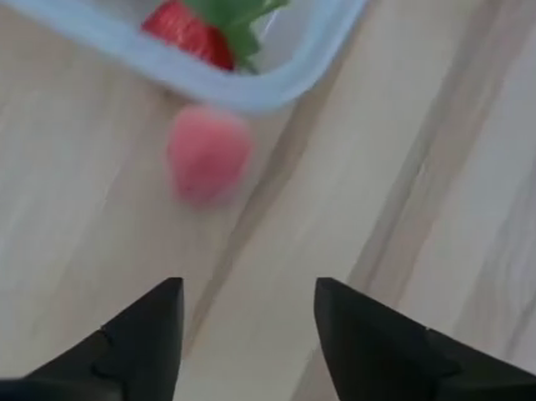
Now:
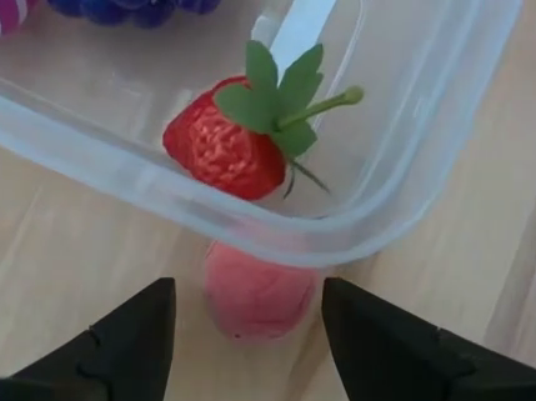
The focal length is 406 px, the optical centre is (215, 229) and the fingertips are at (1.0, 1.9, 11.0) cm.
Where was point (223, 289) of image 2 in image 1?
[183, 146]
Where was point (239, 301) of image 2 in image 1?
[191, 157]
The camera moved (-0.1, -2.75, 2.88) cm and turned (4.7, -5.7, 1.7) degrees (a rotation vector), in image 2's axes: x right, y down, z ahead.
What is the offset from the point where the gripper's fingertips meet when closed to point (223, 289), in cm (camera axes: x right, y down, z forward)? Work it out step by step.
Match in image 1: (183, 146)
Lens distortion: small
Without the rotation = (183, 146) rotated by (-4.7, 5.7, -1.7) degrees = (222, 181)
Shift in y = 181 − 289 = -108 px
Pixels from centre = 181 − 229 = -48 px
Depth = (focal length × move down − pixels from centre × move ahead) ÷ shift = (406 × (-2.75) − (-48) × 2.88) ÷ (-108) = (-1116.5 − (-138.24)) ÷ (-108) = -978.26 ÷ (-108) = 9.1 cm
Right of the camera = (x − centre x) × depth ÷ focal length = (223 − 215) × 9.1 ÷ 406 = 0.2 cm
Down from the camera = (y − centre y) × depth ÷ focal length = (289 − 229) × 9.1 ÷ 406 = 1.3 cm
Offset = (right, down, depth) − fingertips = (0.2, 1.3, 9.1) − (1.0, 1.9, 11.0) = (-0.8, -0.6, -1.9) cm
Between the fingers? maybe
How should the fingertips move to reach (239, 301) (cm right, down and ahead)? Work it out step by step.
Match in image 1: (191, 157)
Lens distortion: small
Without the rotation = (191, 157) rotated by (-4.7, 5.7, -1.7) degrees = (230, 191)
Shift in y = 191 − 301 = -110 px
Pixels from centre = 191 − 229 = -38 px
Depth = (focal length × move down − pixels from centre × move ahead) ÷ shift = (406 × (-2.75) − (-38) × 2.88) ÷ (-110) = (-1116.5 − (-109.44)) ÷ (-110) = -1007.06 ÷ (-110) = 9.2 cm
Right of the camera = (x − centre x) × depth ÷ focal length = (239 − 215) × 9.2 ÷ 406 = 0.5 cm
Down from the camera = (y − centre y) × depth ÷ focal length = (301 − 229) × 9.2 ÷ 406 = 1.6 cm
Offset = (right, down, depth) − fingertips = (0.5, 1.6, 9.2) − (1.0, 1.9, 11.0) = (-0.5, -0.3, -1.8) cm
Between the fingers? yes
